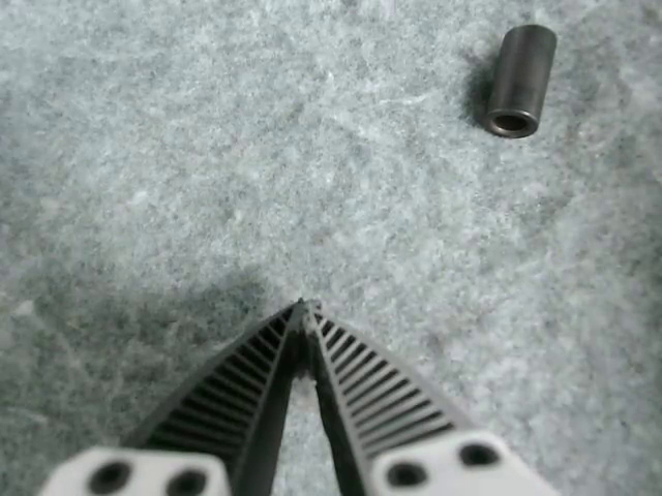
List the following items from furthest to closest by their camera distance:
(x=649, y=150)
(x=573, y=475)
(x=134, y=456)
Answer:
(x=649, y=150), (x=573, y=475), (x=134, y=456)

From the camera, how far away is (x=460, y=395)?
144 mm

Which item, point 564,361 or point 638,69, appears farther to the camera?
point 638,69

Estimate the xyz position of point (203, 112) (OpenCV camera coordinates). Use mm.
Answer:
(-45, -48, 165)

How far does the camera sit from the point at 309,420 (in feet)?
0.466

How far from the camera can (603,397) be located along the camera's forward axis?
0.142 m

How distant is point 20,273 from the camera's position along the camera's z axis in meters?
0.153

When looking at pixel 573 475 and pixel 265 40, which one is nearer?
pixel 573 475

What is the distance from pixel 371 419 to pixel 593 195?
0.119 meters

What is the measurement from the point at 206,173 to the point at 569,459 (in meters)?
0.146

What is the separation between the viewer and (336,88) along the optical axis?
16.6 centimetres

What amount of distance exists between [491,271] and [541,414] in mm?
46

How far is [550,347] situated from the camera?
14.6 centimetres

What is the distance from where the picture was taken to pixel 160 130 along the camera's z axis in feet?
0.536

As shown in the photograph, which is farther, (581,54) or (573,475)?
(581,54)

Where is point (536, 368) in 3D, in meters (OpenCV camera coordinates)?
(0.064, 0.037, 0.145)

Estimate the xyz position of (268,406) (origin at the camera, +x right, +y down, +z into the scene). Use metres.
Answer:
(-0.012, 0.031, 0.091)

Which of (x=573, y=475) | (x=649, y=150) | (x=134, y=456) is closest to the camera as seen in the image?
(x=134, y=456)

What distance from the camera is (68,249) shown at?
0.155m

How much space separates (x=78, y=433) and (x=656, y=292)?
186mm

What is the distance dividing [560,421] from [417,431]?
0.282 feet

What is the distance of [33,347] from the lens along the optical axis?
148mm

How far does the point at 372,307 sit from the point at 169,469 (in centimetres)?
9.0
